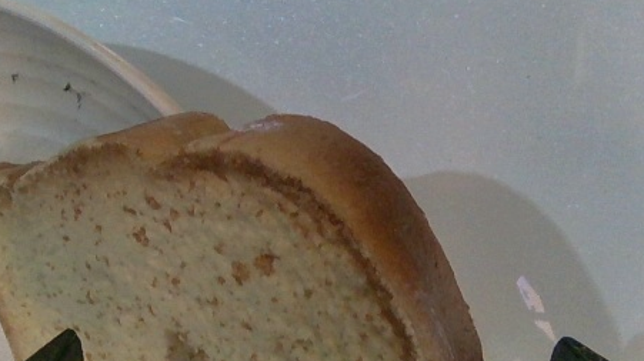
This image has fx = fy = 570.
Operator: Is the target, the bread @ column 239, row 334, left or right of where the fingers are?
Robot: left
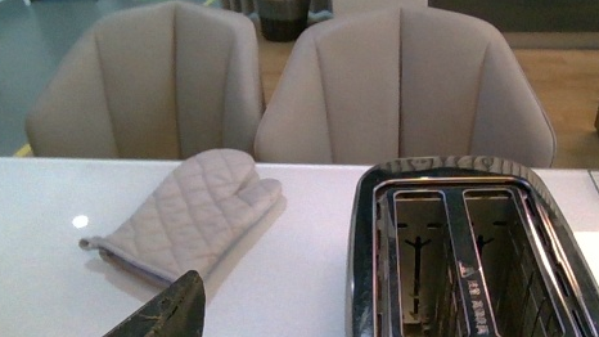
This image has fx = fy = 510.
Operator: Is the target, the toaster @ column 487, row 315, left or right of where the fingers are?
Robot: right
